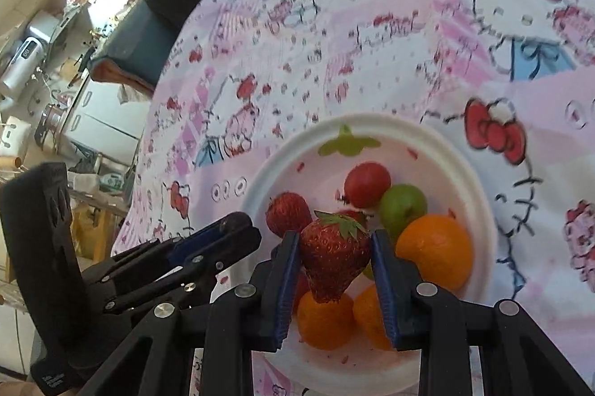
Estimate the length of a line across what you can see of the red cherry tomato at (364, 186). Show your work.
Physical size ≈ 3.3 cm
Edges: (352, 205), (380, 164)
Apparent size = √((380 - 352)² + (205 - 164)²) = 50 px
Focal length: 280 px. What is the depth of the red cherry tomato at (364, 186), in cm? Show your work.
Depth = focal length · physical size / apparent size = 280 · 3.3 / 50 = 18.5 cm
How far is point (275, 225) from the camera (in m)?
0.200
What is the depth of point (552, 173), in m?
0.122
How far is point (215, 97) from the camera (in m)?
0.335
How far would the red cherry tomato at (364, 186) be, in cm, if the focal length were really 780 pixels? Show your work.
Depth = focal length · physical size / apparent size = 780 · 3.3 / 50 = 51.5 cm
